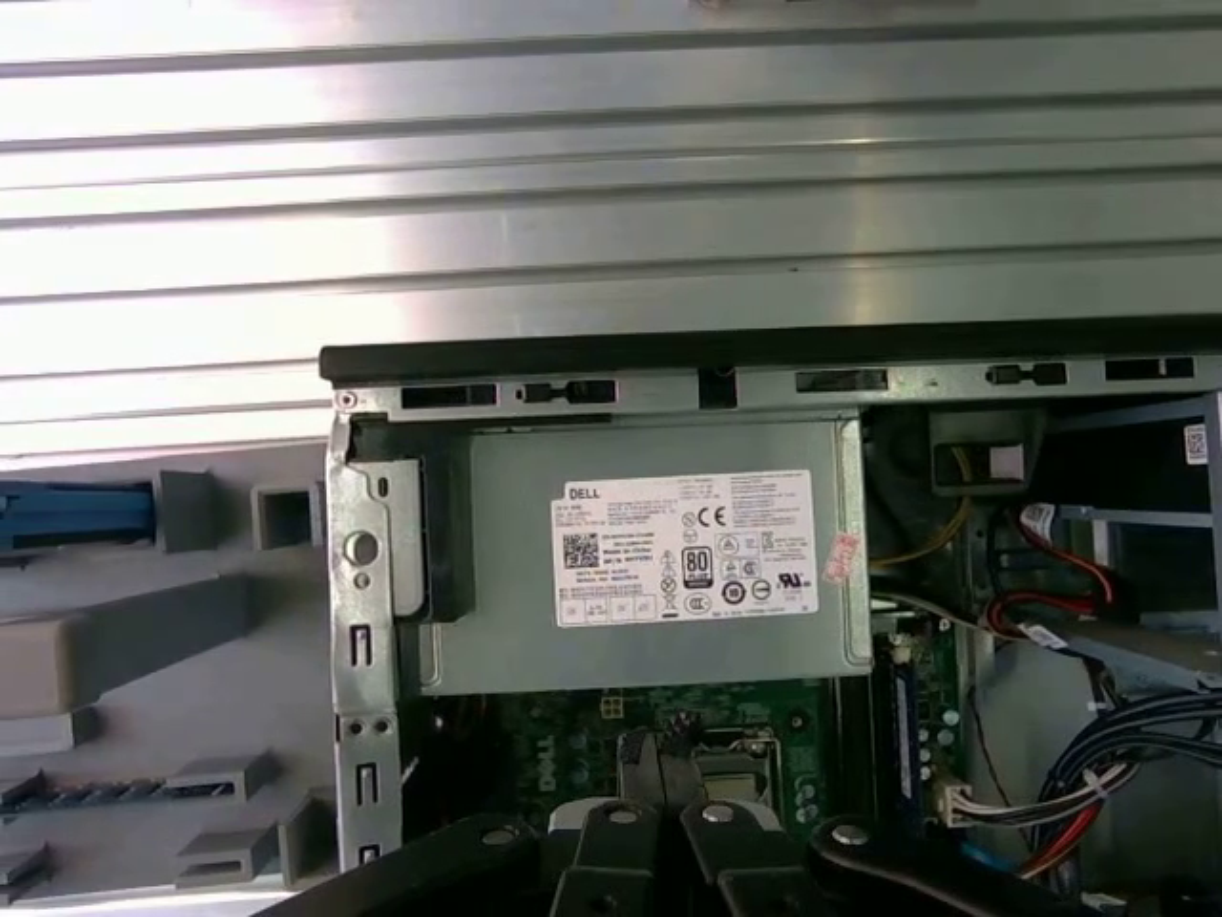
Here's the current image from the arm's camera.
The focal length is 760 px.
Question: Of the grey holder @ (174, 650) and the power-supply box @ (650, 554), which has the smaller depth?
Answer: The power-supply box

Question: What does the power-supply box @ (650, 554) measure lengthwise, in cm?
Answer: 11.5cm

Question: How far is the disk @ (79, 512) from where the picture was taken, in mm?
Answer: 289mm

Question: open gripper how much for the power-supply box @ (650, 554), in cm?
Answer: 7.5cm

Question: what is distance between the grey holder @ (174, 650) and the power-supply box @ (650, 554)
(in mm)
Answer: 210mm

